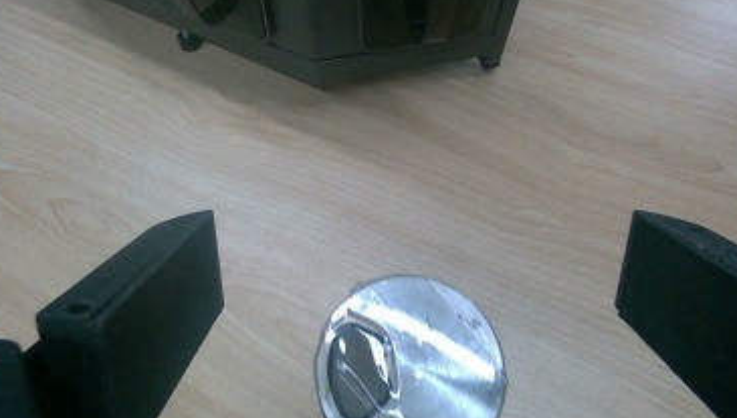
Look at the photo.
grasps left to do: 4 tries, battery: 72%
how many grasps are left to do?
4 tries

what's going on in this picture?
two dark gripper fingers are spread on either side of a round, shiny metal-topped object on a wood-grain surface, with a black object at the top edge.

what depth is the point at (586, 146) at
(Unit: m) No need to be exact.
0.28

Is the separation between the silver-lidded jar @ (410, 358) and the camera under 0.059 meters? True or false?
false

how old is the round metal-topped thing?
can't tell from the photo

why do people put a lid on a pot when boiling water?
it keeps the heat in so the water boils faster.

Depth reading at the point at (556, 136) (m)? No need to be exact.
0.29

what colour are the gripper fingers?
black or very dark

